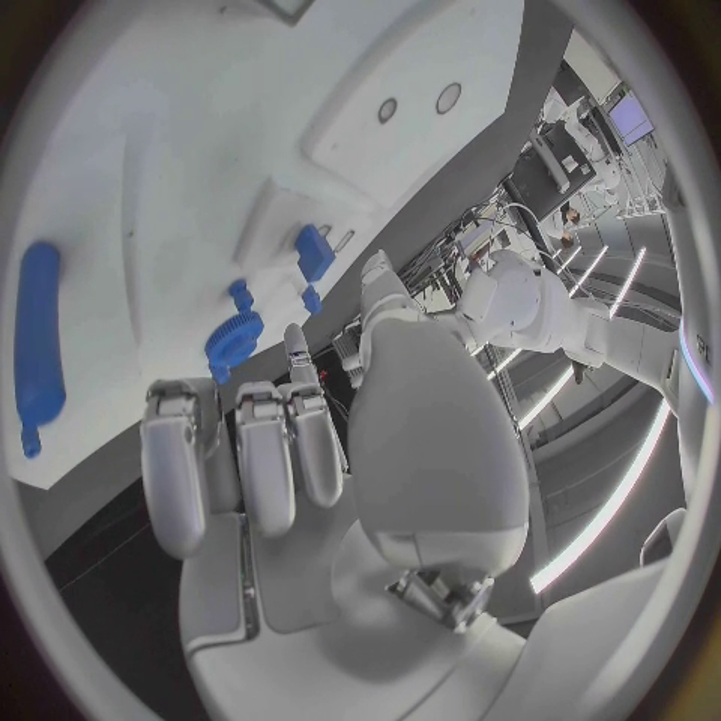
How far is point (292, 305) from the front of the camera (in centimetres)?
23.9

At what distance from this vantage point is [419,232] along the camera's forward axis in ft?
1.159

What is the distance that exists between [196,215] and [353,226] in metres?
0.127

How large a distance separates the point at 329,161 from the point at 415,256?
0.491 m

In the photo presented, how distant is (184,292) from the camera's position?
0.301 ft

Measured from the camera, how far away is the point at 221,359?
0.173m

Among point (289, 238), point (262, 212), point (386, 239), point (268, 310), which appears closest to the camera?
point (262, 212)

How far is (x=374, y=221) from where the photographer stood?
0.619ft

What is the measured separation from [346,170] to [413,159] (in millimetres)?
66

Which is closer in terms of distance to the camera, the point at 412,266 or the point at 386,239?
the point at 386,239

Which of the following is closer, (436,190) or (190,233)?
(190,233)

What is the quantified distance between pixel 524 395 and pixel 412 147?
5.089 metres

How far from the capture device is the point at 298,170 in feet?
0.281

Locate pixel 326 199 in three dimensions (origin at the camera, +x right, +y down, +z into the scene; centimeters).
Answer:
(-1.7, -8.3, 11.3)

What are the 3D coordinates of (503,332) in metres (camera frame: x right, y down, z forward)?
(0.202, -0.030, 0.228)

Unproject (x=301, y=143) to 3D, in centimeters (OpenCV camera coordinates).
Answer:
(-2.5, -8.2, 7.3)

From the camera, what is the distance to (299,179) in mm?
92

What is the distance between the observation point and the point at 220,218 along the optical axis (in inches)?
3.03

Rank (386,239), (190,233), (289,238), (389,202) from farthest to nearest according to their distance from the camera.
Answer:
1. (386,239)
2. (389,202)
3. (289,238)
4. (190,233)

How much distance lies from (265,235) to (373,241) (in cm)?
17.9

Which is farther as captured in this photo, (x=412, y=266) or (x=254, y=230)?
(x=412, y=266)

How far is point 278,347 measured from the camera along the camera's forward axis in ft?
1.136

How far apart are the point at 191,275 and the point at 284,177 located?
0.067 meters
